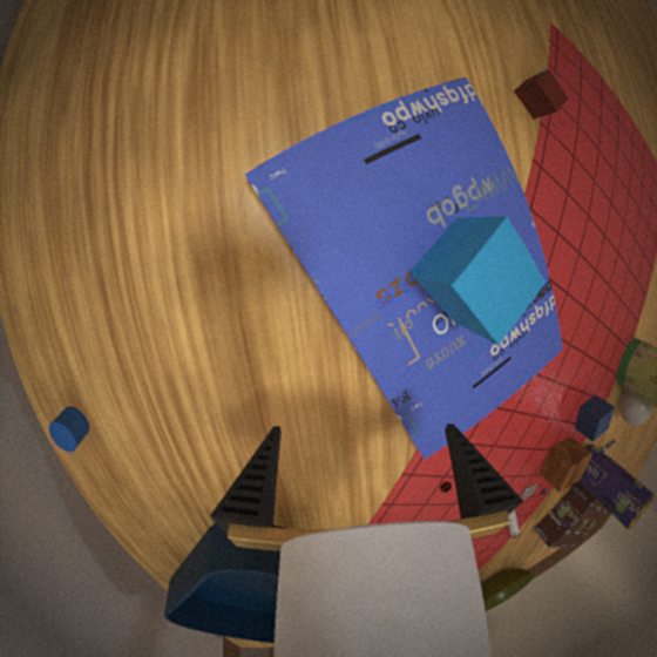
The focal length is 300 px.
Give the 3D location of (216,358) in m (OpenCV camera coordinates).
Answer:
(-0.064, 0.017, 0.165)

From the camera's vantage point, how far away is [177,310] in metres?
0.153

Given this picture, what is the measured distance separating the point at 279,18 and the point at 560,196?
23.2cm

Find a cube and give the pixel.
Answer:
(541, 94)

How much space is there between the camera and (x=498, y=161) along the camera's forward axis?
5.61 inches

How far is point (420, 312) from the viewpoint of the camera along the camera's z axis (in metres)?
0.162

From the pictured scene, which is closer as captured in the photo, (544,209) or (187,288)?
(187,288)

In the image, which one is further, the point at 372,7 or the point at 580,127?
the point at 580,127

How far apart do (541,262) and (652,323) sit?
33.2 centimetres

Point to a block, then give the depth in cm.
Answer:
[480,275], 11.5 cm

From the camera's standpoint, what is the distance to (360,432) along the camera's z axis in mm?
197

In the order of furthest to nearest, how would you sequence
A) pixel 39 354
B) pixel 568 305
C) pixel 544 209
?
pixel 568 305, pixel 544 209, pixel 39 354

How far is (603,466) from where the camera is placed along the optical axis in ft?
0.775

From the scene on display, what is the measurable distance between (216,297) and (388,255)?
0.094m

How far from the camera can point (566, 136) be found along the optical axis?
15.6cm

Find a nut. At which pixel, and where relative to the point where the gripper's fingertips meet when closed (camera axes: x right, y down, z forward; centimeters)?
(446, 487), offset (9.0, 9.9, 10.7)

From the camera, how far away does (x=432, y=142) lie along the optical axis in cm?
13.4

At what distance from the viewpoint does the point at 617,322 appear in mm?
225

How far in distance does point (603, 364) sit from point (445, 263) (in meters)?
0.287

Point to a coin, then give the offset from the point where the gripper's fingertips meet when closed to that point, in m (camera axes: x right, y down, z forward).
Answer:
[528, 492], offset (0.228, 0.156, 0.148)

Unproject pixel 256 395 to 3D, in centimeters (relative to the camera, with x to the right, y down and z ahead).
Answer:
(-4.4, 4.1, 17.6)

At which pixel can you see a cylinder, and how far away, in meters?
(68,428), 0.139 meters

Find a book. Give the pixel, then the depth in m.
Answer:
(381, 228), 0.145 m
